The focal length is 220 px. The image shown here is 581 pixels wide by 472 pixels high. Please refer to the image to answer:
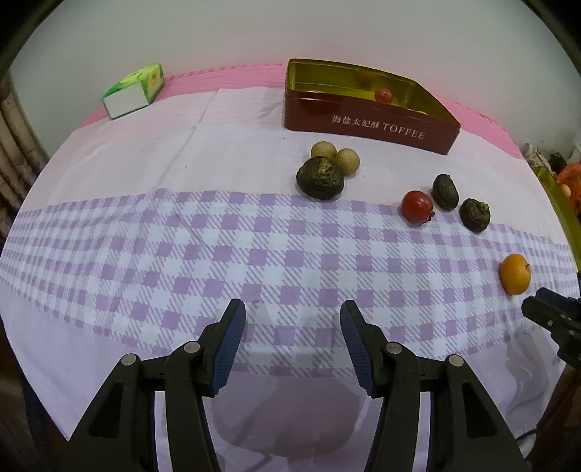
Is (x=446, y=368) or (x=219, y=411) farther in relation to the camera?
(x=219, y=411)

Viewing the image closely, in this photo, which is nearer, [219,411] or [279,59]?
[219,411]

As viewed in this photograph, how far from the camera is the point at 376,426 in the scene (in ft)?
0.332

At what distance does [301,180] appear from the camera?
17.5 cm

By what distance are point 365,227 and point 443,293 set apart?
86 mm

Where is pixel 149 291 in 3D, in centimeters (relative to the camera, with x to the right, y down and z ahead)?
(-10.4, 3.3, 13.7)

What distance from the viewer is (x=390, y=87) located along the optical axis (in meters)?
0.305

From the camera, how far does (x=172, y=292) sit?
0.139 m

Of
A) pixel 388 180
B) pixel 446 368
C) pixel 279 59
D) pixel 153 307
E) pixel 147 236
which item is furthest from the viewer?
pixel 279 59

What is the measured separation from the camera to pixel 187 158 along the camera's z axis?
0.676 ft

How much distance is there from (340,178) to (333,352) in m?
0.131

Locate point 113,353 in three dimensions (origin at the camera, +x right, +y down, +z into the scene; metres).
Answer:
(-0.130, 0.078, 0.110)

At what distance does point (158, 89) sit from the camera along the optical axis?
31.8 centimetres

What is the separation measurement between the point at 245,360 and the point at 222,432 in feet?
0.174

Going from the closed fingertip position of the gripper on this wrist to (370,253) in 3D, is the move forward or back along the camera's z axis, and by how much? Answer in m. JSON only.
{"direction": "forward", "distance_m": 0.031}

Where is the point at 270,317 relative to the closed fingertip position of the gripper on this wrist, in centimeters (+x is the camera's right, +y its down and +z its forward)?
(-1.3, 1.0, 0.5)

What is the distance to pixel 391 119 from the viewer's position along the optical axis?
8.22 inches

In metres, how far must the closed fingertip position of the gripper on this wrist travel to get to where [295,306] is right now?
0.011

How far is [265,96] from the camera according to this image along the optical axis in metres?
0.283

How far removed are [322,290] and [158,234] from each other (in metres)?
0.135

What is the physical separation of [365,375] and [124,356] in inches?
3.72

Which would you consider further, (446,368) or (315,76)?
(315,76)

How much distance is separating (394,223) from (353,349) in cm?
12.3

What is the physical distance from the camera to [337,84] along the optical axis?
31.7cm

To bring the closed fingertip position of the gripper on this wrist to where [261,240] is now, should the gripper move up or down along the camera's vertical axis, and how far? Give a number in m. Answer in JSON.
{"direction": "up", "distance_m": 0.039}

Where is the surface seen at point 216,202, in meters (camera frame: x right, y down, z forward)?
(-0.063, -0.037, 0.177)

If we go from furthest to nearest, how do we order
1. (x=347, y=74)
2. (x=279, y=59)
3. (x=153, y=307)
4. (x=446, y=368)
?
(x=279, y=59) → (x=347, y=74) → (x=153, y=307) → (x=446, y=368)
